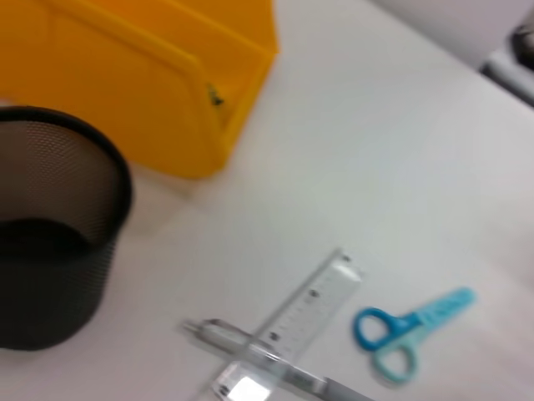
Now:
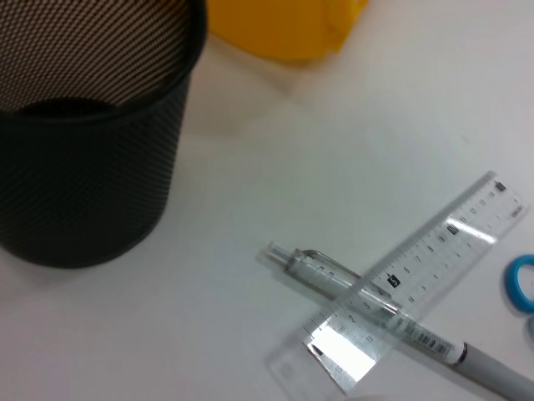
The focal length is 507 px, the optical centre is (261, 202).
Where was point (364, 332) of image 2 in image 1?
[255, 376]
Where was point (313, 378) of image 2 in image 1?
out of view
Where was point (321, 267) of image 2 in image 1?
[223, 331]
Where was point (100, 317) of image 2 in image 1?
[59, 387]
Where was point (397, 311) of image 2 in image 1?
[278, 358]
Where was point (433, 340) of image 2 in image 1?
[304, 377]
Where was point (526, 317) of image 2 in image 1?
[369, 354]
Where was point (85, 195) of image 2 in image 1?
[57, 300]
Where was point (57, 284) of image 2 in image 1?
[24, 364]
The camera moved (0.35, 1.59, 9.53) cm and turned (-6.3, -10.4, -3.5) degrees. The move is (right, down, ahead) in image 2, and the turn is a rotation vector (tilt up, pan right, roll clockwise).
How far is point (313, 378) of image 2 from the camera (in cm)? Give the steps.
In image 1: out of view, so can't triangulate
Depth by eye ≈ 21.3 cm
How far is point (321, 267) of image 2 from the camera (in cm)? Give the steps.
In image 1: (223, 331)
Lens distortion: small
Corrected for the turn = (223, 331) rotated by (6.3, 10.4, 3.5) degrees = (309, 273)
Disparity in x = 309 − 321 = -12 px
Pixels from centre = 309 − 261 = 48 px
Depth = (focal length × move right − pixels from centre × move ahead) / disparity = (507 × 0.35 − 48 × 9.53) / (-12) = (177.45 − 457.44) / (-12) = -279.99 / (-12) = 23.3 cm
